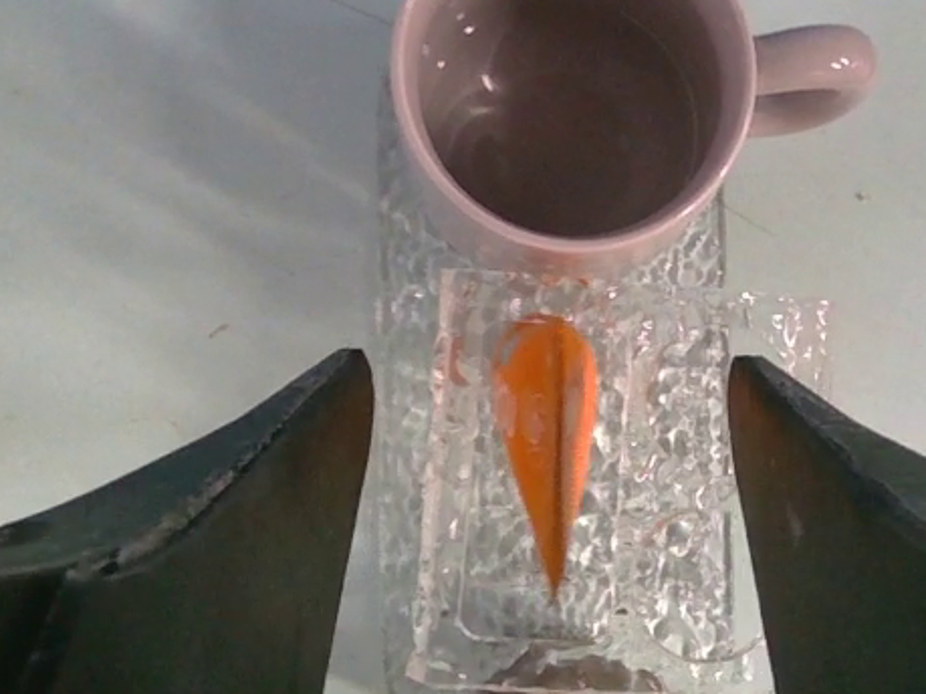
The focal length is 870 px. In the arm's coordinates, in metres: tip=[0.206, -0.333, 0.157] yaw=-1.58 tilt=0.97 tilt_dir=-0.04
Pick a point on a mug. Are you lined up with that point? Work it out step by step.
Mug: pixel (590, 85)
Spot straight below the gripper: (545, 377)
Gap right in the picture ≈ 0.017 m
Gap up in the picture ≈ 0.092 m
Picture right, in the arm's axes = (cos(yaw), sin(yaw)) = (cos(-1.58), sin(-1.58)) = (-0.009, -1.000)
Picture up, in the arm's axes = (-sin(yaw), cos(yaw)) = (1.000, -0.009)
Move = gap right · picture right + gap up · picture up = 0.017 · (-0.009, -1.000) + 0.092 · (1.000, -0.009) = (0.092, -0.018) m
New position = tip + move = (0.206, -0.333) + (0.092, -0.018) = (0.298, -0.351) m
Distance to move = √(0.092² + (-0.018)²) = 0.094 m
Lined up (within 0.02 m)? 0.094 ≥ 0.02, so no
